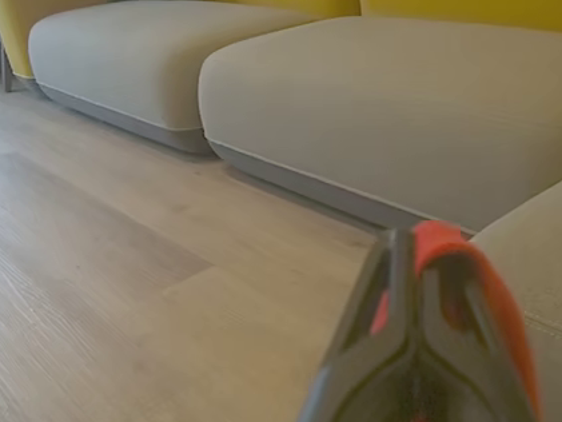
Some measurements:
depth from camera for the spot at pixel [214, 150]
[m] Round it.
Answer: 2.04 m
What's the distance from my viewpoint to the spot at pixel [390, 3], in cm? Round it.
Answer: 195 cm
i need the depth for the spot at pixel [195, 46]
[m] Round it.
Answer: 1.91 m
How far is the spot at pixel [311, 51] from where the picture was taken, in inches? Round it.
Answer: 61 in
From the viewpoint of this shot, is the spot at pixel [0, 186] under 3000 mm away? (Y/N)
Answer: Y
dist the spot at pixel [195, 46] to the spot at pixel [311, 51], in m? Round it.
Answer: 0.48 m
